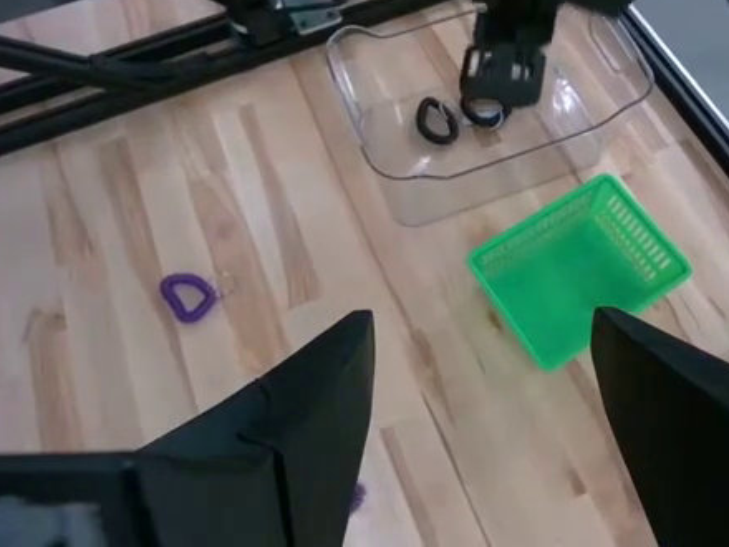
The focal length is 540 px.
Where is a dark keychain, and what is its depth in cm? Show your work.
Location: (429, 105)
Opposite edges: (419, 106), (453, 140)
Apparent size = √((453 - 419)² + (140 - 106)²) = 48 px
Actual size ≈ 5.2 cm
Depth = focal length · actual size / apparent size = 540 · 5.2 / 48 = 58.5 cm
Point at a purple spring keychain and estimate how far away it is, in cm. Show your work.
Location: (189, 315)
Opposite edges: (169, 307), (208, 281)
Apparent size = √((208 - 169)² + (307 - 281)²) = 47 px
Actual size ≈ 4.0 cm
Depth = focal length · actual size / apparent size = 540 · 4.0 / 47 = 46.0 cm
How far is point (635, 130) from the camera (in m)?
0.56
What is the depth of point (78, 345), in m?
0.47
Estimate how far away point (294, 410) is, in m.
0.07
